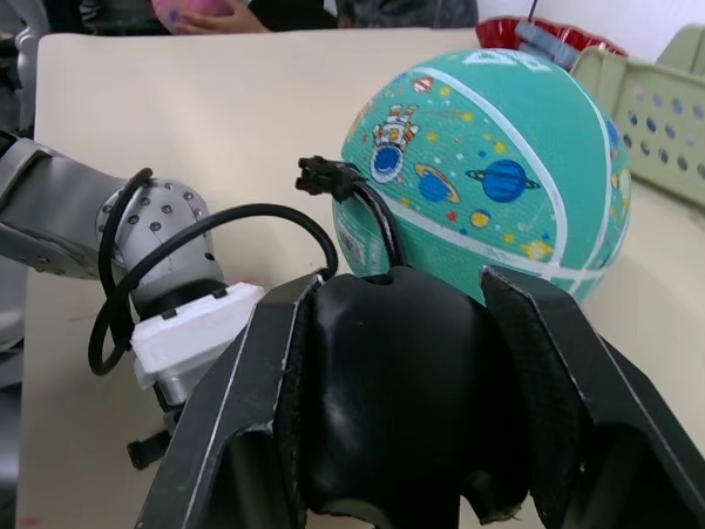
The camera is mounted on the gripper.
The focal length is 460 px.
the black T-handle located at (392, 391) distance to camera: 7.0 centimeters
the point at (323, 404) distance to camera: 6.9 centimeters
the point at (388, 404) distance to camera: 6.9 centimeters
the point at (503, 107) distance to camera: 21.5 centimeters
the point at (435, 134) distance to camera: 22.0 centimeters
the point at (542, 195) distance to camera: 20.8 centimeters
